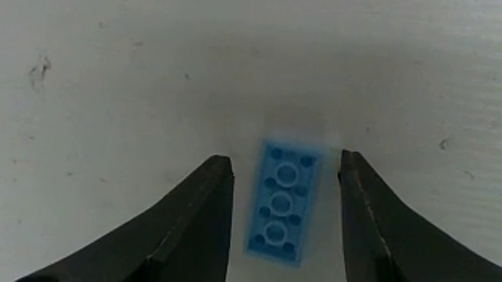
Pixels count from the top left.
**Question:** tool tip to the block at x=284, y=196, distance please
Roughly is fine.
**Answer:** 1 cm

